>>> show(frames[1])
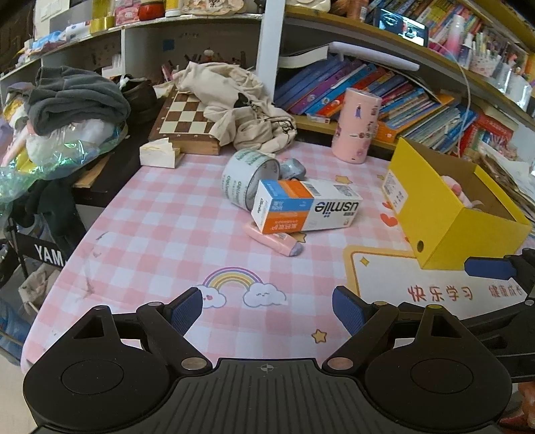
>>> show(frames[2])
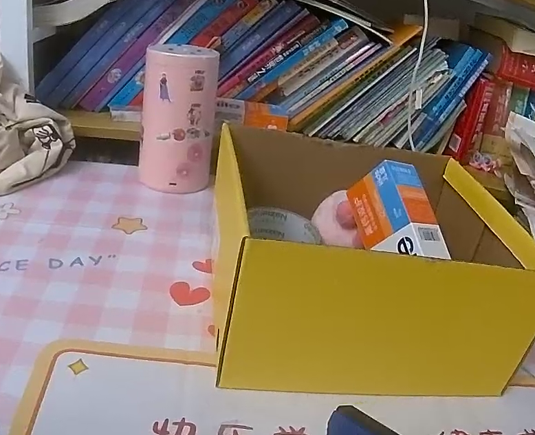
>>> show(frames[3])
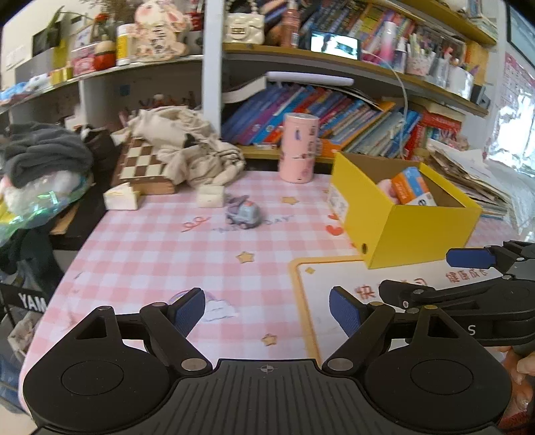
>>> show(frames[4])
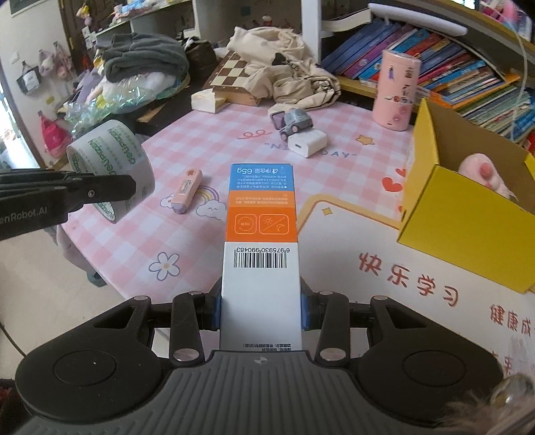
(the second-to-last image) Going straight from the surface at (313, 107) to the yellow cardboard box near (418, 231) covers 48.6 cm.
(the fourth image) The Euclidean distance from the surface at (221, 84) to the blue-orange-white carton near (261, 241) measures 53.3 cm.
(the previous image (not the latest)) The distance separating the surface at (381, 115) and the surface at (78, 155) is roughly 82.6 cm.
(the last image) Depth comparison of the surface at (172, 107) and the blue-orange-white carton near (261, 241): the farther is the surface at (172, 107).
